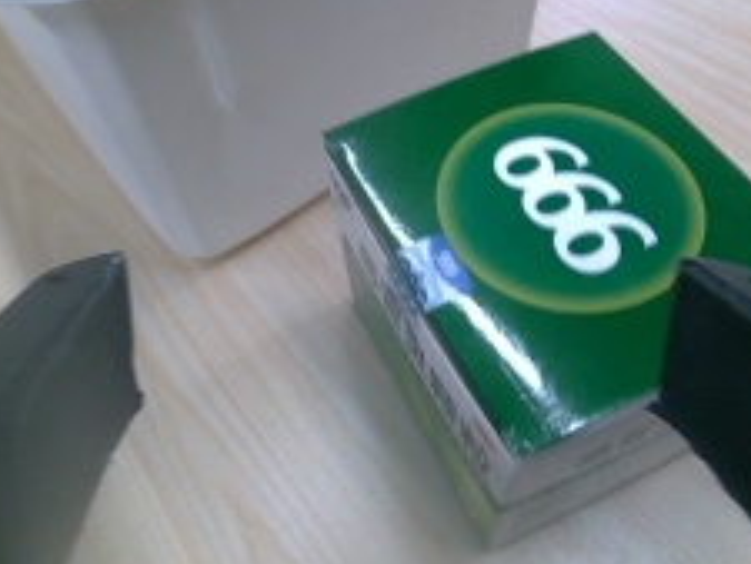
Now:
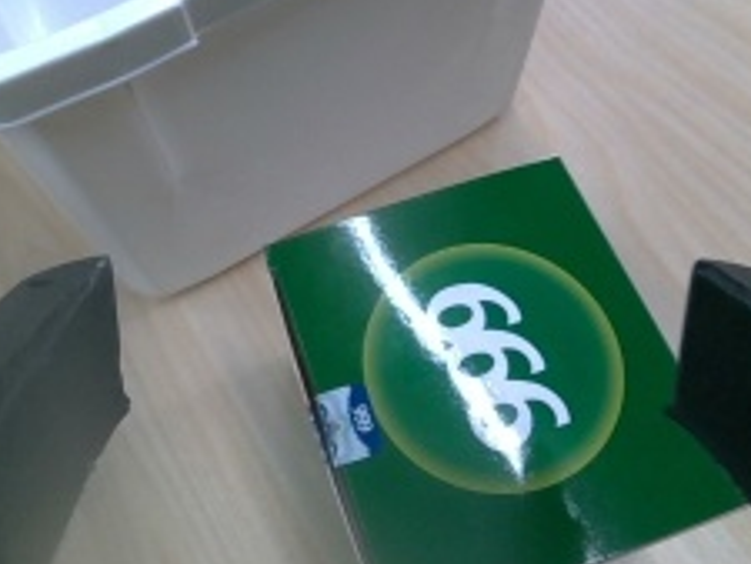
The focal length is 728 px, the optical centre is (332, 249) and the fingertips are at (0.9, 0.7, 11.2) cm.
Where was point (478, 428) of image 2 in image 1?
[566, 257]
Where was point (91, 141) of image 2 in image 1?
[143, 35]
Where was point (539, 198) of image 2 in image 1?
[583, 65]
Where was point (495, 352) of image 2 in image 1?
[569, 190]
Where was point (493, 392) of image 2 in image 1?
[574, 224]
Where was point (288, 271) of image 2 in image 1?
[351, 147]
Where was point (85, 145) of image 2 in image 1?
[137, 39]
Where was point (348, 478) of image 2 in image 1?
[441, 321]
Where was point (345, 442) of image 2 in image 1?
[433, 287]
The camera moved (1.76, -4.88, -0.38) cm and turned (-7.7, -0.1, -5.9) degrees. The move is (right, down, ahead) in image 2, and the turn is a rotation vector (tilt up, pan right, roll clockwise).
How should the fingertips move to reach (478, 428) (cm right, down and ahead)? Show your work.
Match in image 1: (566, 257)
Lens distortion: small
With the camera's turn undone = (566, 257) rotated by (7.7, 0.1, 5.9) degrees = (572, 183)
Shift in y = 183 − 428 = -245 px
Pixels from centre = 183 − 249 = -66 px
Depth = (focal length × move down − pixels from centre × move ahead) ÷ shift = (728 × (-4.88) − (-66) × (-0.38)) ÷ (-245) = (-3552.64 − 25.08) ÷ (-245) = -3577.72 ÷ (-245) = 14.6 cm
Right of the camera = (x − centre x) × depth ÷ focal length = (478 − 332) × 14.6 ÷ 728 = 2.9 cm
Down from the camera = (y − centre y) × depth ÷ focal length = (428 − 249) × 14.6 ÷ 728 = 3.6 cm
From the fingertips = (right, down, depth) − fingertips = (2.9, 3.6, 14.6) − (0.9, 0.7, 11.2) = (2.0, 2.9, 3.4) cm
If I closed now, would that point be between the fingertips? no
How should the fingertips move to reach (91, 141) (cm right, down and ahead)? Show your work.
Match in image 1: (143, 35)
Lens distortion: small
With the camera's turn undone = (143, 35) rotated by (7.7, 0.1, 5.9) degrees = (164, -96)
Shift in y = -96 − 141 = -237 px
Pixels from centre = -96 − 249 = -345 px
Depth = (focal length × move down − pixels from centre × move ahead) ÷ shift = (728 × (-4.88) − (-345) × (-0.38)) ÷ (-237) = (-3552.64 − 131.1) ÷ (-237) = -3683.74 ÷ (-237) = 15.5 cm
Right of the camera = (x − centre x) × depth ÷ focal length = (91 − 332) × 15.5 ÷ 728 = -5.1 cm
Down from the camera = (y − centre y) × depth ÷ focal length = (141 − 249) × 15.5 ÷ 728 = -2.3 cm
From the fingertips = (right, down, depth) − fingertips = (-5.1, -2.3, 15.5) − (0.9, 0.7, 11.2) = (-6.0, -3.0, 4.3) cm
If I closed now, would that point be between the fingertips? no
